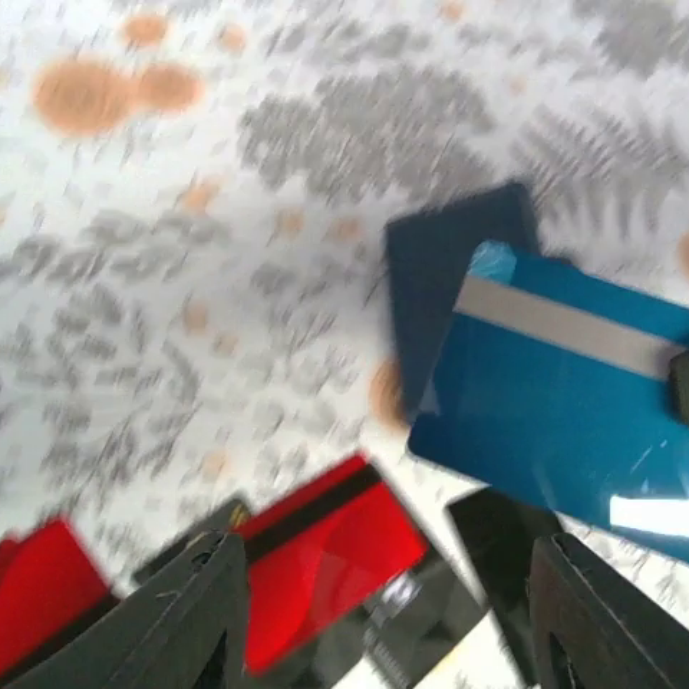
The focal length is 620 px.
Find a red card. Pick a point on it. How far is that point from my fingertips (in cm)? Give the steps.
Where the fingertips would meet: at (392, 567), depth ≈ 9.5 cm
Red card: at (333, 538), depth ≈ 26.5 cm
Ahead = object depth - fingertip depth = 26.5 - 9.5 = 17.0 cm
Right of the fingertips ≈ -2.2 cm
Down from the fingertips ≈ 4.9 cm
Total distance = √(ahead² + right² + down²) = √(17.0² + (-2.2)² + 4.9²) = 17.8 cm
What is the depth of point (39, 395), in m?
0.256
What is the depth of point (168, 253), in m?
0.292
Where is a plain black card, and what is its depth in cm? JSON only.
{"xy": [434, 237], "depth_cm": 29.5}
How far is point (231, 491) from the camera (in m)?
0.263
